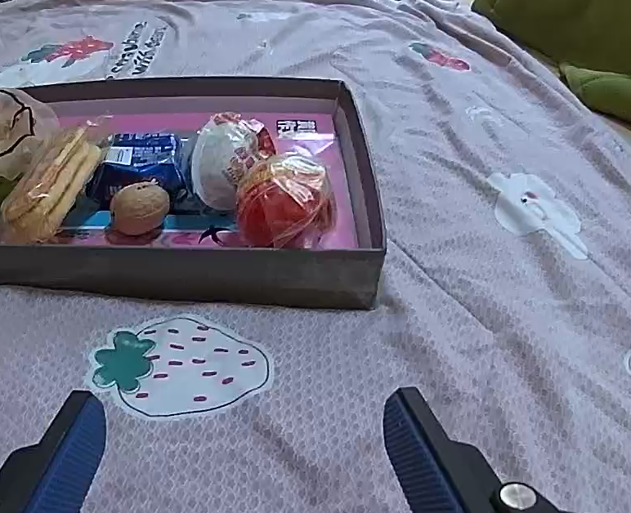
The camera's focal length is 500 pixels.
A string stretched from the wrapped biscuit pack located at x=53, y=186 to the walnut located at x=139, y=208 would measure 49 millimetres.
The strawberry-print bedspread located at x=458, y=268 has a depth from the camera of 269 millimetres.
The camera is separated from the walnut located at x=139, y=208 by 258 millimetres.
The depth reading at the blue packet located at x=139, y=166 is 285 millimetres.
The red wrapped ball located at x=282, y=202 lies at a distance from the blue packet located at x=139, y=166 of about 112 millimetres.
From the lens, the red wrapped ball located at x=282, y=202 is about 225 millimetres away.
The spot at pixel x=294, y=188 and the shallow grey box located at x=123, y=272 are 91 millimetres apart.
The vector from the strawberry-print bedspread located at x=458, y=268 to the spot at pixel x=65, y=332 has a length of 205 millimetres.
